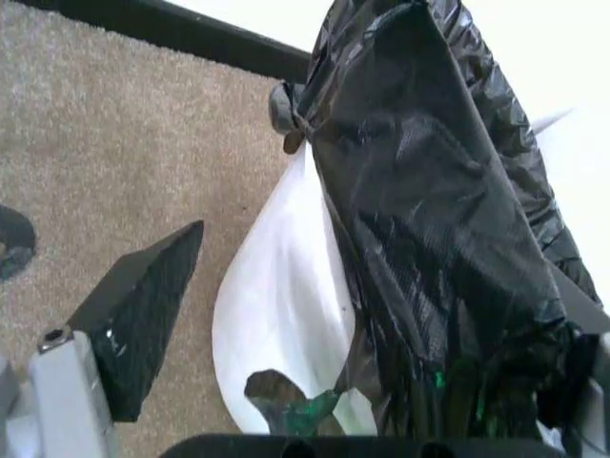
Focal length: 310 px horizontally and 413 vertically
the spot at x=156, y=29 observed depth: 15.8 inches
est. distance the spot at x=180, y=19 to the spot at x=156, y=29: 1.3 inches
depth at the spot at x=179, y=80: 16.7 inches
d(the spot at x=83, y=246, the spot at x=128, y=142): 4.2 inches
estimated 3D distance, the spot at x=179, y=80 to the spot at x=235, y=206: 6.0 inches
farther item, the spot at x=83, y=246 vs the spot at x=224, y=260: the spot at x=224, y=260
